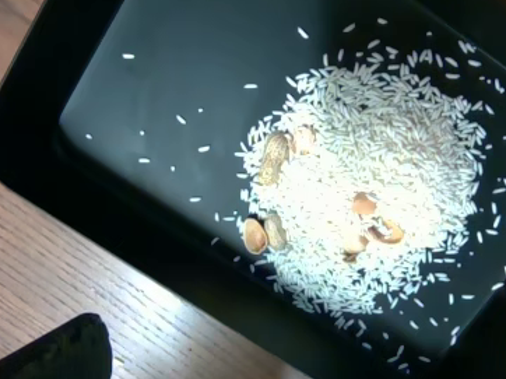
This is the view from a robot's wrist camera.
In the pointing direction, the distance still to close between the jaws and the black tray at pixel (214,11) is 16.7 cm.
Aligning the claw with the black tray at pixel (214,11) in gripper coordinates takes 4.5 cm to the left and 4.6 cm up.
